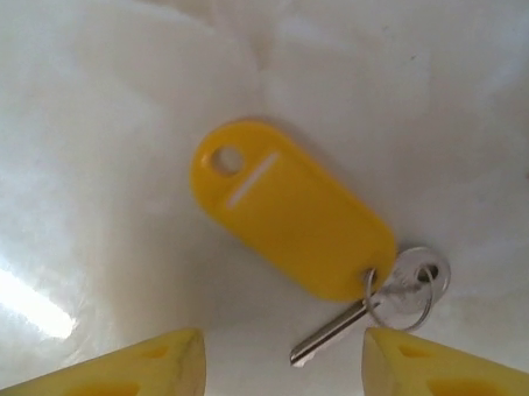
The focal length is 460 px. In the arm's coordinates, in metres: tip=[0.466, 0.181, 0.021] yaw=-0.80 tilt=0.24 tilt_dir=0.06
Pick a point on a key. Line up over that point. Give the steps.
Key: pixel (334, 332)
Where the gripper would land: (277, 321)
Offset right in the image ≈ 0.013 m
Offset up in the image ≈ -0.003 m
Image right, in the arm's axes = (cos(yaw), sin(yaw)) = (cos(-0.80), sin(-0.80)) = (0.697, -0.717)
Image up, in the arm's axes = (-sin(yaw), cos(yaw)) = (0.717, 0.697)
Move = offset right * image right + offset up * image up = 0.013 * (0.697, -0.717) + (-0.003) * (0.717, 0.697) = (0.007, -0.011) m
Target = tip + move = (0.466, 0.181) + (0.007, -0.011) = (0.473, 0.170) m
Length of the move = sqrt(0.007^2 + (-0.011)^2) = 0.013 m
Lined up already (within 0.02 m)? 0.013 < 0.02, so yes
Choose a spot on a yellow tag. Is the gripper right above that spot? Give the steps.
Yellow tag: pixel (293, 209)
Where the gripper would land: (277, 321)
Offset right in the image ≈ 0.002 m
Offset up in the image ≈ 0.028 m
Image right, in the arm's axes = (cos(yaw), sin(yaw)) = (cos(-0.80), sin(-0.80)) = (0.697, -0.717)
Image up, in the arm's axes = (-sin(yaw), cos(yaw)) = (0.717, 0.697)
Move = offset right * image right + offset up * image up = 0.002 * (0.697, -0.717) + 0.028 * (0.717, 0.697) = (0.021, 0.018) m
Target = tip + move = (0.466, 0.181) + (0.021, 0.018) = (0.487, 0.199) m
Length of the move = sqrt(0.021^2 + 0.018^2) = 0.028 m
Lined up (within 0.02 m)? 0.028 >= 0.02, so no
